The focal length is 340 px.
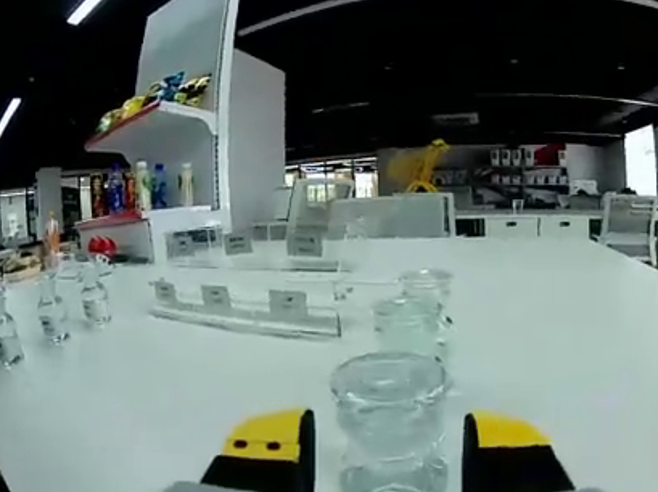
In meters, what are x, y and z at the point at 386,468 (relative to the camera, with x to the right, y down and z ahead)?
(0.016, 0.075, 0.095)

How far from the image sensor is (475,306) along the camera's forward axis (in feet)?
1.370

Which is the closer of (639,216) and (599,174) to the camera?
(639,216)

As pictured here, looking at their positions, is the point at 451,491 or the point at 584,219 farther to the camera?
the point at 584,219

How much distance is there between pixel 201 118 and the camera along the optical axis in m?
1.182

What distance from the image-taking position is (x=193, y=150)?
129.3 centimetres

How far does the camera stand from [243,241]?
46.0 centimetres

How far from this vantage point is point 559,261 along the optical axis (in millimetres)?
628

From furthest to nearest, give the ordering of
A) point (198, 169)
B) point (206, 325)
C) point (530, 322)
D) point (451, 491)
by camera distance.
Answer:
point (198, 169) → point (206, 325) → point (530, 322) → point (451, 491)

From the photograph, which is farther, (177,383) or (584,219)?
(584,219)

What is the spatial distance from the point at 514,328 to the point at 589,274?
0.323 meters

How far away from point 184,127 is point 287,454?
1381 mm

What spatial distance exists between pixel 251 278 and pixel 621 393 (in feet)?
1.356

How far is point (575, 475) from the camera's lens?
4.48 inches

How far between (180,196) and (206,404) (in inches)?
46.35

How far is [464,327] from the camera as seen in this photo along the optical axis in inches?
13.91

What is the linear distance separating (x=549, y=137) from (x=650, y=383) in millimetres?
5776

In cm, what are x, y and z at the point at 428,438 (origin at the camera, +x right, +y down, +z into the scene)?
(3.1, 6.4, 9.6)

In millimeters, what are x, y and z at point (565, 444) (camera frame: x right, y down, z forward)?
(135, 121, 140)

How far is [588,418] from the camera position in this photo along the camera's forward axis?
15.3 cm

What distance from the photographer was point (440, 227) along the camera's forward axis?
1.182 m

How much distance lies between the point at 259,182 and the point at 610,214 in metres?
3.228

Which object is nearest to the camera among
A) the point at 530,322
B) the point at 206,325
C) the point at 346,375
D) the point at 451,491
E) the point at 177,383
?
the point at 346,375
